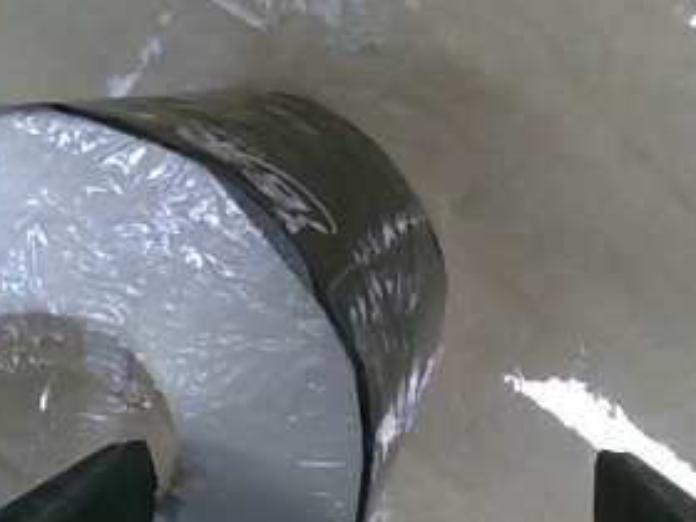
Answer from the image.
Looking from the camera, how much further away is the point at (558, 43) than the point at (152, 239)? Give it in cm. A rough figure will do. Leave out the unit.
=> 8
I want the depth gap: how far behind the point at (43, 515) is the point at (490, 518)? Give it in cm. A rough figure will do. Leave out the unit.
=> 13
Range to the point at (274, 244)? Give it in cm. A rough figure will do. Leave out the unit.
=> 14
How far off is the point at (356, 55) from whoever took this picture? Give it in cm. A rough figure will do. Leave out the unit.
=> 23
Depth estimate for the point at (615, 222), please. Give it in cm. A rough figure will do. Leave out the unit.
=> 23
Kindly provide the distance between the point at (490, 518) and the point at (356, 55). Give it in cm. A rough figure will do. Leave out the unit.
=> 12
